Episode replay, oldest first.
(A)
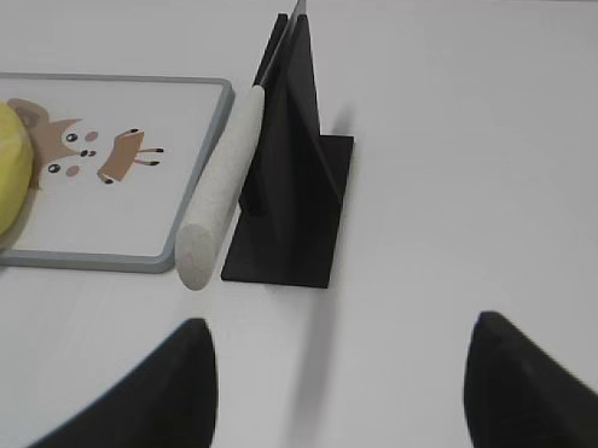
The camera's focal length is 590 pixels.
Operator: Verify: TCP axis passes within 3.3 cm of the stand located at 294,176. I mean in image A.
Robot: no
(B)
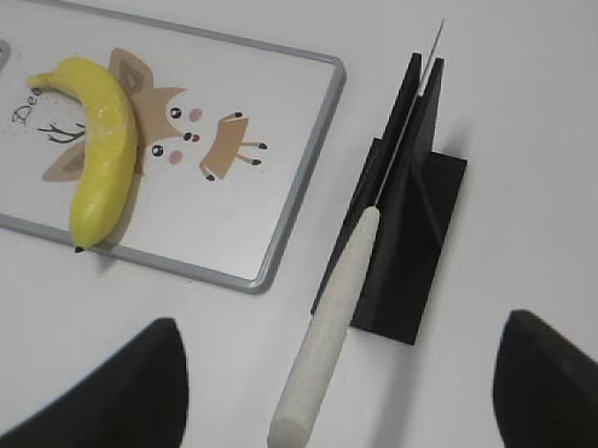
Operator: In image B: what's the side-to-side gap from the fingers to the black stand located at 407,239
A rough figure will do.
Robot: 5 cm to the right
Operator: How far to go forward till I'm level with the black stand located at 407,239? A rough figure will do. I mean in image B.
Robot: approximately 29 cm
